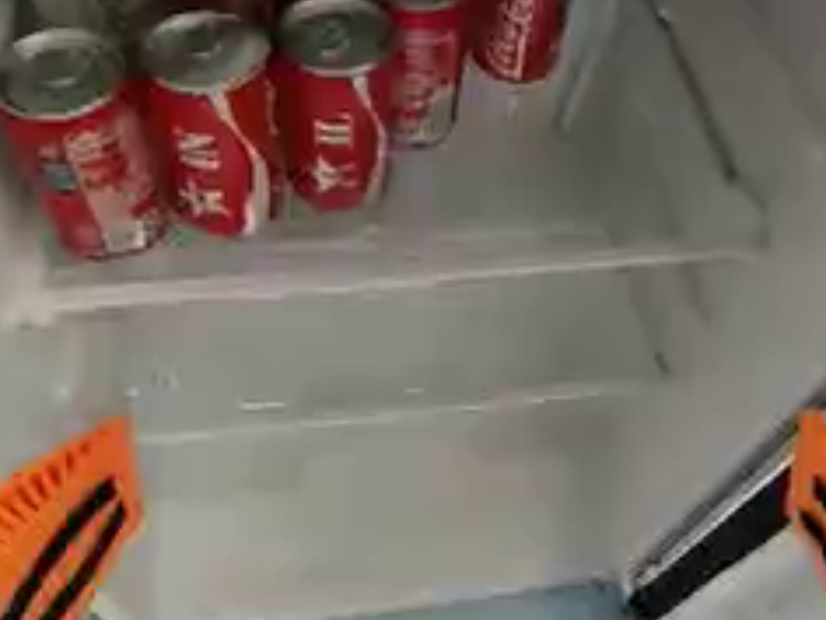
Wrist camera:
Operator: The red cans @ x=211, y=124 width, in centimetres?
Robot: About 5 centimeters.
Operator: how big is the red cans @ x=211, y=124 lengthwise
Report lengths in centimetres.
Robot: About 11 centimeters.
